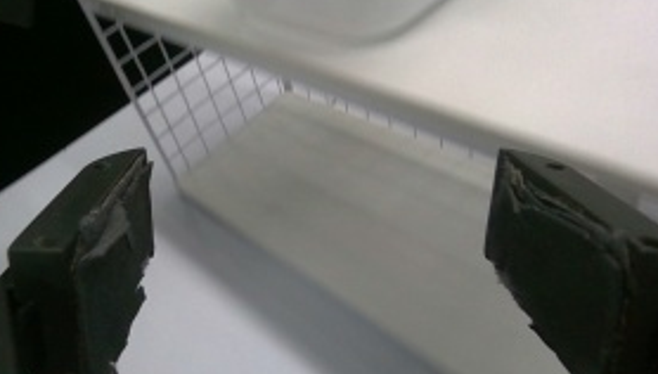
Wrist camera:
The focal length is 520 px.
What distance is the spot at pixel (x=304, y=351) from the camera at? roughly 342 mm
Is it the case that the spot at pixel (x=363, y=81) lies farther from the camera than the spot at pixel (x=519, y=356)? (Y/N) N
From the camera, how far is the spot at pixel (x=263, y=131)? roughly 480 mm
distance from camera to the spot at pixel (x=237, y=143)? roughly 475 mm
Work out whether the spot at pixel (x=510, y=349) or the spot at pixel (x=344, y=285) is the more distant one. the spot at pixel (x=344, y=285)
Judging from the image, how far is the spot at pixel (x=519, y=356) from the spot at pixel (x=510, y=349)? roughly 6 mm
